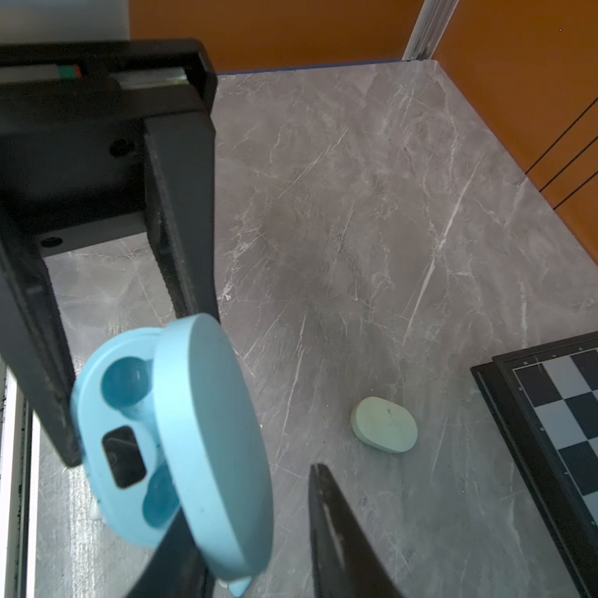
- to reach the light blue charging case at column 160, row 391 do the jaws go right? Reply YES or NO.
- NO
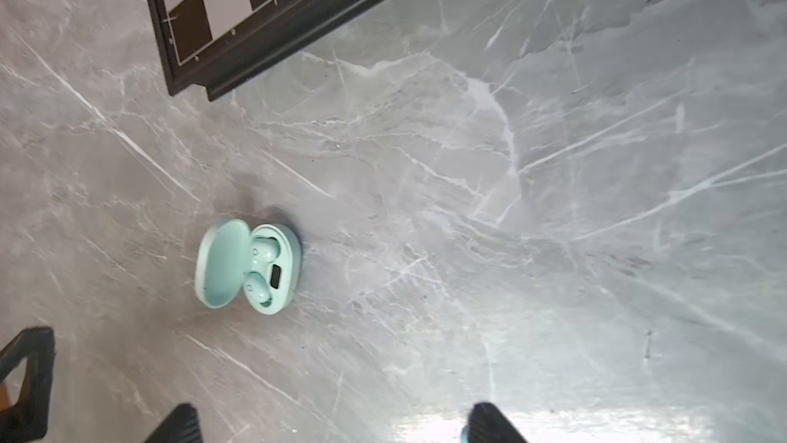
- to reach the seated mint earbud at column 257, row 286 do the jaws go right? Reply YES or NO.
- NO
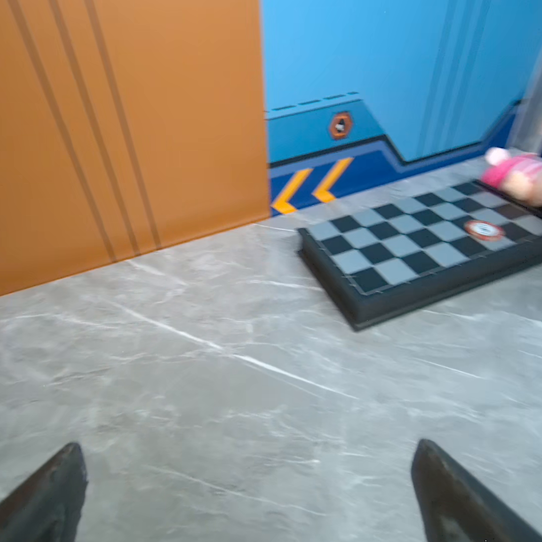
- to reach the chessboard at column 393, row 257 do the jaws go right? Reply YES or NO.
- YES
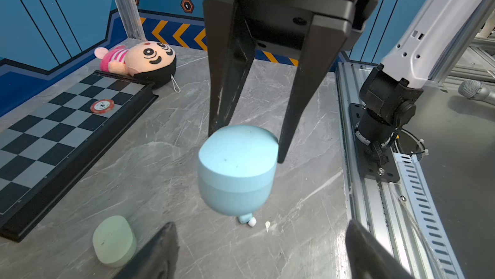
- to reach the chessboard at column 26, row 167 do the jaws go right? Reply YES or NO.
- NO
